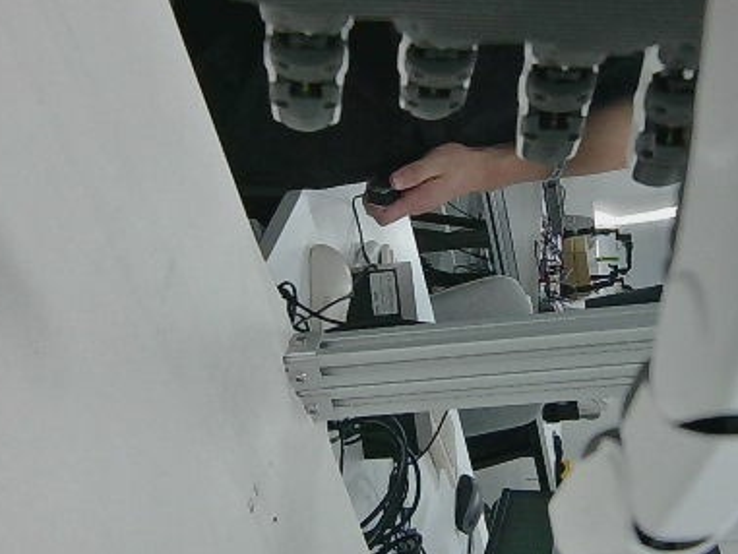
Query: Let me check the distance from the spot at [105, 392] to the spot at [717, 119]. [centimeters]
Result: 44.7 cm
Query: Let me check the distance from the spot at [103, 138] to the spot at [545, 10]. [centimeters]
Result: 44.8 cm
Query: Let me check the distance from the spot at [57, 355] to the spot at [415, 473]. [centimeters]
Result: 65.3 cm
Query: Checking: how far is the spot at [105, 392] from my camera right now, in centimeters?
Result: 48.4 cm
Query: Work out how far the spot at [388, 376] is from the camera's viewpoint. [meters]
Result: 0.703 m
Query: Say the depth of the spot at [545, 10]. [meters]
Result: 0.088 m
